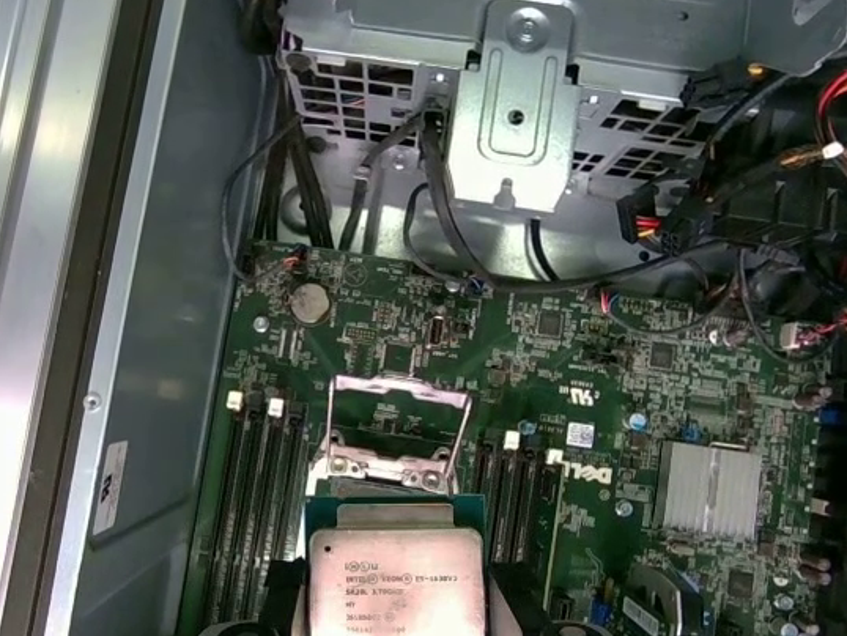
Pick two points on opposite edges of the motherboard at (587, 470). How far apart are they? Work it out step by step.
Actual size: about 30.2 cm
Edge pixels: (210, 440), (811, 488)
Size in the image = sqrt((811 - 210)^2 + (488 - 440)^2) = 603 px
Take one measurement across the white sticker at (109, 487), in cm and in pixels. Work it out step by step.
Actual size: about 3.0 cm
Edge pixels: (102, 531), (117, 442)
Size in the image = sqrt((117 - 102)^2 + (531 - 442)^2) = 90 px
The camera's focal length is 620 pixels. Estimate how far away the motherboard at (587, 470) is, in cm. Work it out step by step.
Distance = focal length * actual size / size in the image = 620 * 30.2 / 603 = 31.1 cm
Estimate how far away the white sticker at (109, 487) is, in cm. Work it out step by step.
Distance = focal length * actual size / size in the image = 620 * 3.0 / 90 = 20.7 cm
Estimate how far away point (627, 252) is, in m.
0.33
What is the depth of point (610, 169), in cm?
31.6
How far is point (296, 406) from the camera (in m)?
0.32
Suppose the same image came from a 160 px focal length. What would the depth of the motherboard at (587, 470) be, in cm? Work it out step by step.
Distance = focal length * actual size / size in the image = 160 * 30.2 / 603 = 8.0 cm
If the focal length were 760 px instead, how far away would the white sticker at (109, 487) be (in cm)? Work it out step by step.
Distance = focal length * actual size / size in the image = 760 * 3.0 / 90 = 25.3 cm
